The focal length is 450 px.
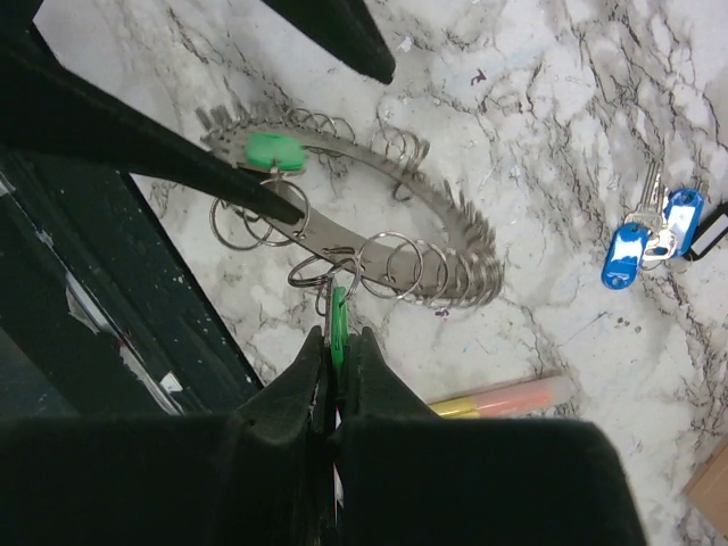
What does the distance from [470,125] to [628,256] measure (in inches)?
5.73

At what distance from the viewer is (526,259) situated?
11.98 inches

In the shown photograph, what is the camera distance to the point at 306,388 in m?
0.090

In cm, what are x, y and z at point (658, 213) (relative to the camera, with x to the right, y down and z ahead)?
(19.5, -4.2, 29.6)

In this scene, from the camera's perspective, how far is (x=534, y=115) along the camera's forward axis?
26.7 centimetres

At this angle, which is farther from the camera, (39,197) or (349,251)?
(39,197)

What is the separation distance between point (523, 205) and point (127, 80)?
0.245 m

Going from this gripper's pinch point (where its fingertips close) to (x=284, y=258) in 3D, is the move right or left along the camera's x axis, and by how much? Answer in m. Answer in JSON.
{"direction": "left", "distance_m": 0.047}

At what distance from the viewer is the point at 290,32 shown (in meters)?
0.238

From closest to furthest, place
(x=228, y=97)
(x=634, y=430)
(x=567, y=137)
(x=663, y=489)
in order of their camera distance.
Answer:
(x=228, y=97) → (x=567, y=137) → (x=634, y=430) → (x=663, y=489)

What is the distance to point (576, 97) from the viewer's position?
0.870 feet

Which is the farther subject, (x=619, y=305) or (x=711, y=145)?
(x=619, y=305)

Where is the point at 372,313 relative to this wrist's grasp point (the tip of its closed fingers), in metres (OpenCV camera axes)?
(0.009, 0.006, 0.161)

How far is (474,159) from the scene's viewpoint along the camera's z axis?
0.901ft

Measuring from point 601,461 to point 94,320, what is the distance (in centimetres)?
32.6

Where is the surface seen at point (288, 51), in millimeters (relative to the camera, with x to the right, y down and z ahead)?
(-43, -123, 242)

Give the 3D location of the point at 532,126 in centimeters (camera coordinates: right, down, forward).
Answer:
(10.0, -9.1, 27.0)

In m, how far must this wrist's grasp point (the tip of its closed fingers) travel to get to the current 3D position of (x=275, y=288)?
0.157

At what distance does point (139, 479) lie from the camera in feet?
0.099

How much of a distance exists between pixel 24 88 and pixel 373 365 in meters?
0.081

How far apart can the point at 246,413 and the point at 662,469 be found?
45.9cm

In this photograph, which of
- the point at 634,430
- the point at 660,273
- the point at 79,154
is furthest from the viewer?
the point at 634,430

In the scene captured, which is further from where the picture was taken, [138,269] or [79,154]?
[138,269]

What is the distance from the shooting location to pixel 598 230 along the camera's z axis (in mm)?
301

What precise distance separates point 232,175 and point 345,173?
6.96 inches

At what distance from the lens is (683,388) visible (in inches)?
14.31

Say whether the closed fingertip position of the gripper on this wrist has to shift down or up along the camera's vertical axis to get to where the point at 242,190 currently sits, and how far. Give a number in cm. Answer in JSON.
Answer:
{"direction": "up", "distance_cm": 3.9}
